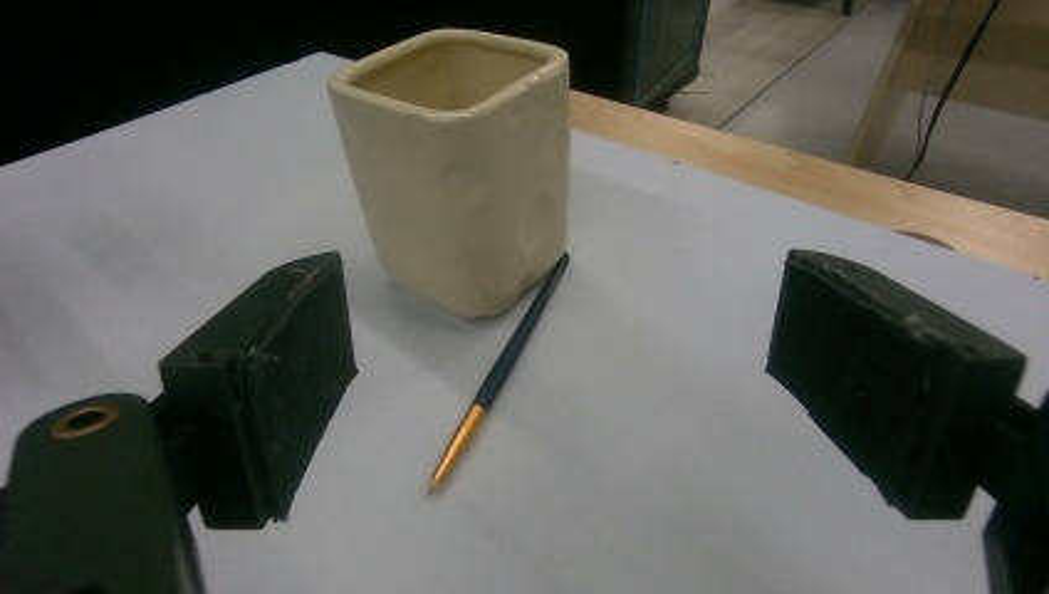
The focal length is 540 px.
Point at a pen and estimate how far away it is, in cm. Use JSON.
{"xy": [471, 421], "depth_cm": 21.6}
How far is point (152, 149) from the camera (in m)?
0.41
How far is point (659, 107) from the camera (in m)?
2.00
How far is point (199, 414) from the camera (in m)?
0.07
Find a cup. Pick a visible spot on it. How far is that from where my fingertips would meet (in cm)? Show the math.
Where the fingertips would meet: pixel (566, 328), depth ≈ 11.2 cm
Cup: pixel (441, 216), depth ≈ 21.7 cm
Forward = object depth - fingertip depth = 21.7 - 11.2 = 10.5 cm
Right of the fingertips ≈ -4.2 cm
Down from the fingertips ≈ -3.9 cm
Distance = sqrt(forward^2 + right^2 + down^2) = sqrt(10.5^2 + (-4.2)^2 + (-3.9)^2) = 12.0 cm
